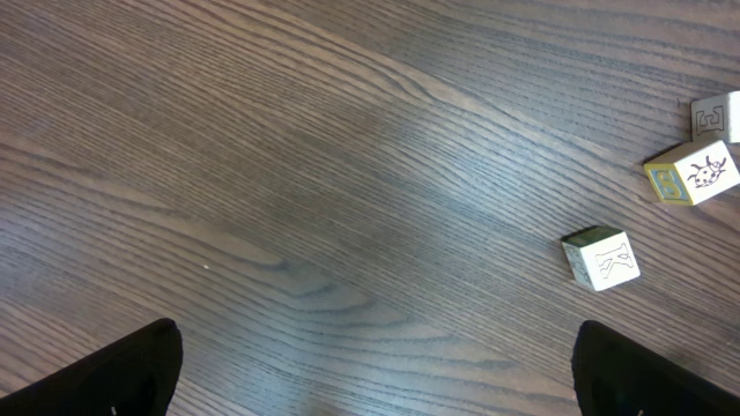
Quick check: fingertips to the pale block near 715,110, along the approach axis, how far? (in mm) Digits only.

165

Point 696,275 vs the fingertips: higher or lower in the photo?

higher

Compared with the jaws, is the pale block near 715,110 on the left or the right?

right

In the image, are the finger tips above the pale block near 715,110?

no

